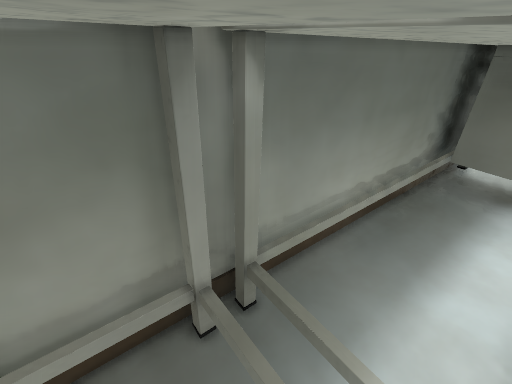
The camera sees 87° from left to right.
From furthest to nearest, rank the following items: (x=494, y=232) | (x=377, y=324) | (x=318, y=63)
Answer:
(x=494, y=232) → (x=377, y=324) → (x=318, y=63)

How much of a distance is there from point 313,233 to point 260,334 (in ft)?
1.14

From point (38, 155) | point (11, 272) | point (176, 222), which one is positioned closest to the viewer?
point (38, 155)

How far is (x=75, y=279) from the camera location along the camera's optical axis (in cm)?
54.0

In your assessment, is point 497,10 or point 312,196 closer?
point 497,10

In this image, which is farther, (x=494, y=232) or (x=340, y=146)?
(x=494, y=232)

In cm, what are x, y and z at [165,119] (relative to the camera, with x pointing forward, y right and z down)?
(46.9, -15.8, -12.7)

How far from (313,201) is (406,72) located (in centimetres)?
59.7

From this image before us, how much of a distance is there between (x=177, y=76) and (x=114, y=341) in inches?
21.28

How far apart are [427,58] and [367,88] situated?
0.39 metres

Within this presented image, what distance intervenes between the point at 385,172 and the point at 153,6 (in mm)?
1273

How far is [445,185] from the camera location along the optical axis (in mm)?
1567

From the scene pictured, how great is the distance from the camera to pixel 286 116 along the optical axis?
0.71 meters

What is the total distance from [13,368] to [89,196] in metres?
0.39

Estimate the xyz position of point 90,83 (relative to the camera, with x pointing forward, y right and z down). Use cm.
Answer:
(42.5, -26.2, -17.2)

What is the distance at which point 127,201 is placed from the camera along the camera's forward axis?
541mm

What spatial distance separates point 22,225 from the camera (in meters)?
0.45

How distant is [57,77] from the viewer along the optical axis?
0.40 metres

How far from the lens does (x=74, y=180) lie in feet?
1.53

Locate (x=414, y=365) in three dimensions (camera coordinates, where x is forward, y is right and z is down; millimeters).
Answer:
(679, 401, 439)

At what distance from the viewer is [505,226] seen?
1221 mm

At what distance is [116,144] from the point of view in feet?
1.59

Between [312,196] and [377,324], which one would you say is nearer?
[377,324]
